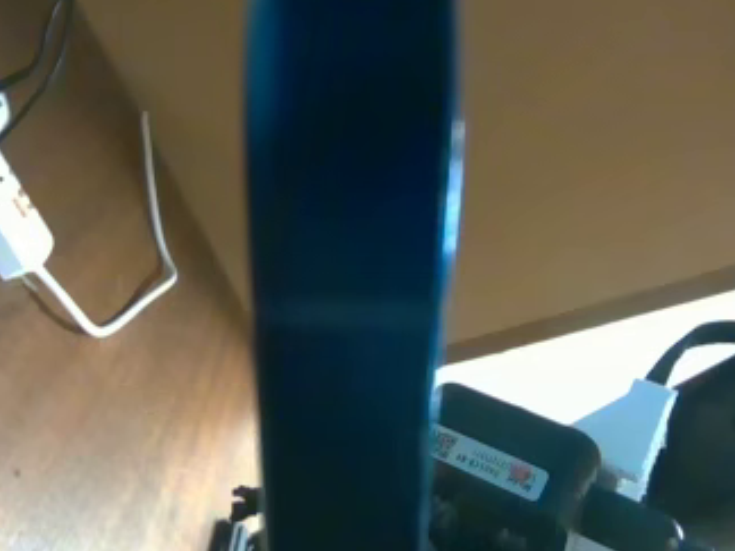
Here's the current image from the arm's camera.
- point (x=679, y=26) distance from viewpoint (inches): 32.9
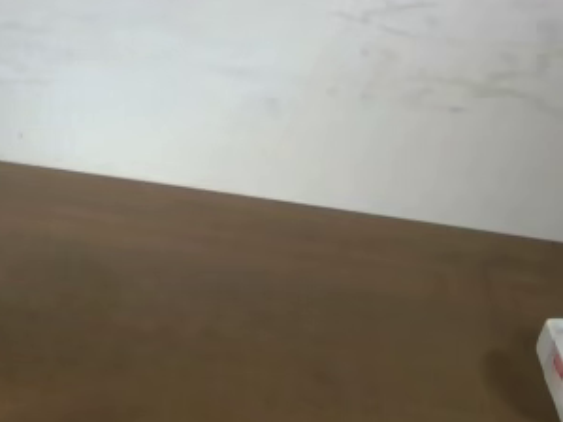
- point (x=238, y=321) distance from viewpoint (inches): 17.0
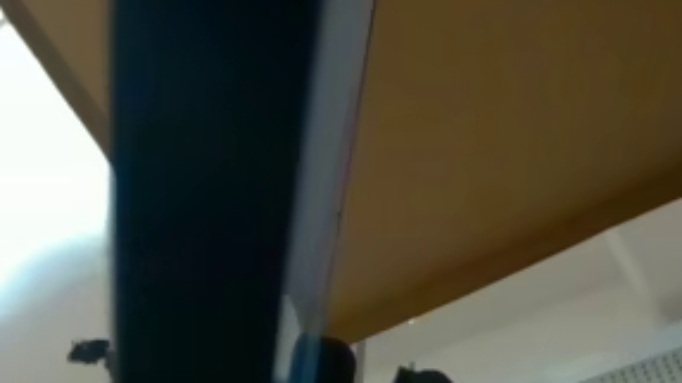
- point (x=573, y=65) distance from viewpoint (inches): 35.9
